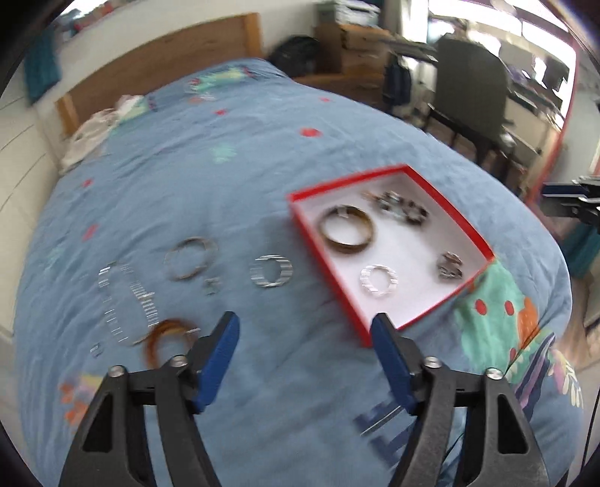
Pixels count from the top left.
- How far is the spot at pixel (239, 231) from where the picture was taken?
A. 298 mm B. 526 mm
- A
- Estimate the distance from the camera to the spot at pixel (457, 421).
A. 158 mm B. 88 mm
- A
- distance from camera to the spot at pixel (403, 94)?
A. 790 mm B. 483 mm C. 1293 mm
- C
